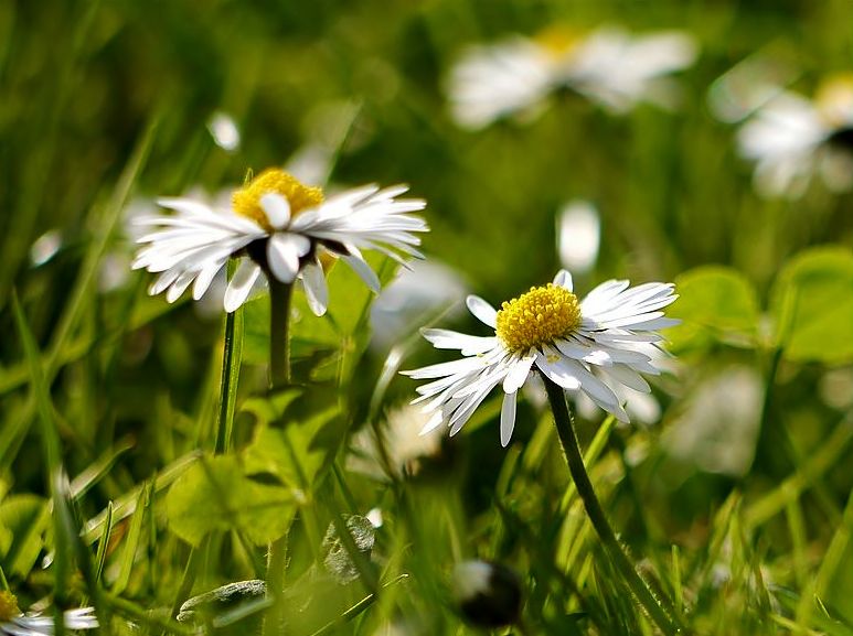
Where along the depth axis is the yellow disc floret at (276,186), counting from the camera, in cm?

15.1 centimetres

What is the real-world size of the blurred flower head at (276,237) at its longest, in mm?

23 millimetres

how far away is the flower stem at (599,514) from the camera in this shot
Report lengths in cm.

13.6 centimetres

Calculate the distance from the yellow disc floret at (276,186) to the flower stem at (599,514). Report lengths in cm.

3.9 centimetres

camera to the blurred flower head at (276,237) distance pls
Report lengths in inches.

5.7 inches

